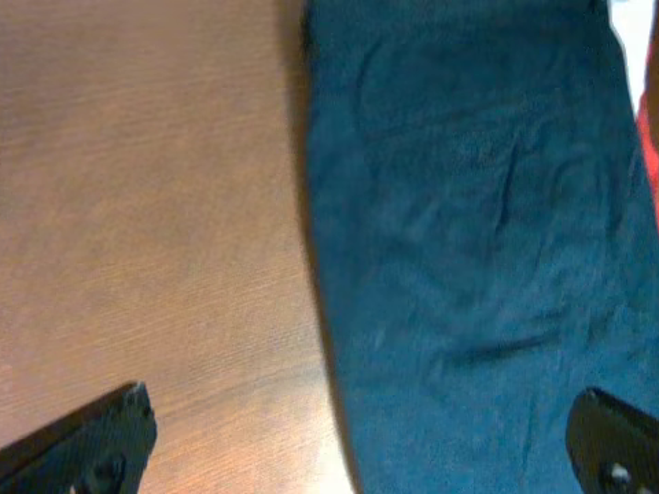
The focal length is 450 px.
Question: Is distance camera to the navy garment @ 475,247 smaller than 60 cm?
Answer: Yes

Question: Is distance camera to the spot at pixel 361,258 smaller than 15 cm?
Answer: No

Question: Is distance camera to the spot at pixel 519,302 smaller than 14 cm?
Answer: No

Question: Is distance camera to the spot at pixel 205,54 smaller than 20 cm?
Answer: No

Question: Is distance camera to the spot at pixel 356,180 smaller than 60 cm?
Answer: Yes

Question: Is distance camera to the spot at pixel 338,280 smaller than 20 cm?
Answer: No

